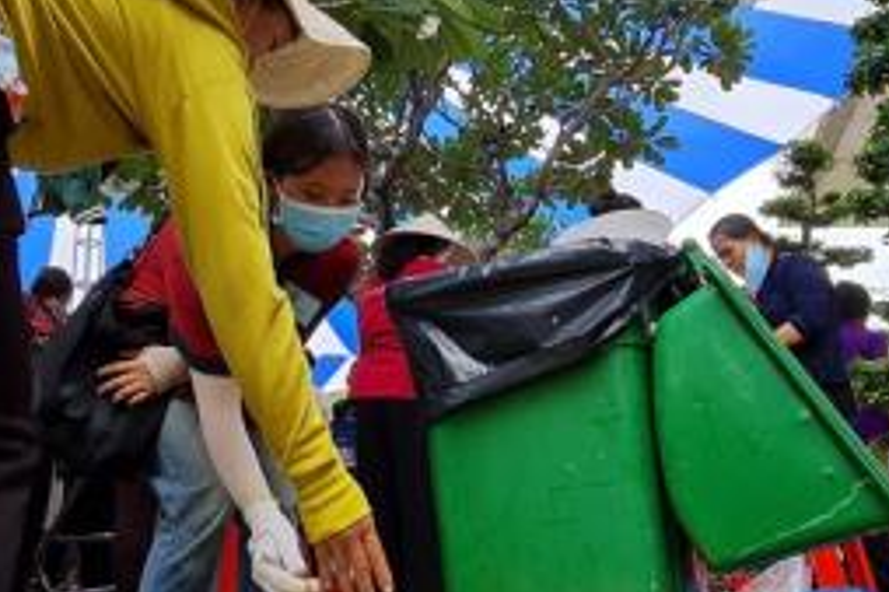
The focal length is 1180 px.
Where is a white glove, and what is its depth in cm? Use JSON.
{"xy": [253, 492], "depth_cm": 178.3}
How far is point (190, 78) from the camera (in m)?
1.363
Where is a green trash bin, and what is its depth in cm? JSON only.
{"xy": [593, 555], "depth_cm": 186.6}
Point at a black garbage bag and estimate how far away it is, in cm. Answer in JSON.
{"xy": [526, 317], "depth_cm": 192.8}
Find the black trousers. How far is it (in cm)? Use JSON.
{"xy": [400, 495], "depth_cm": 281.1}
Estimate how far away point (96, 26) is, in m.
1.370
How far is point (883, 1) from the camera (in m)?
5.001
